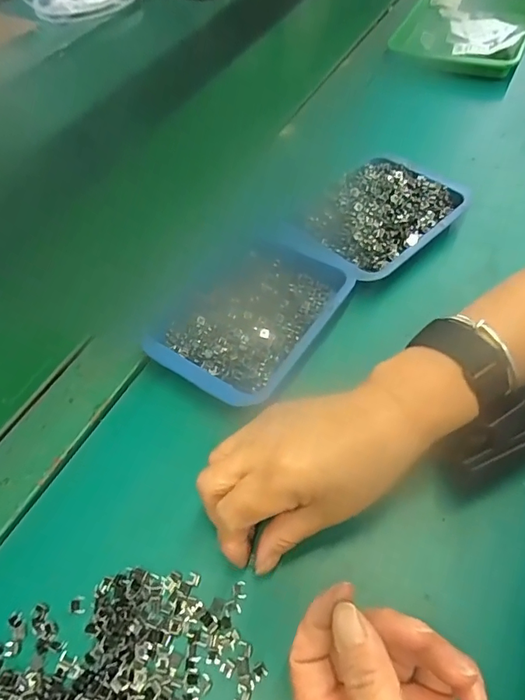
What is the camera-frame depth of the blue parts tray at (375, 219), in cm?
41.9
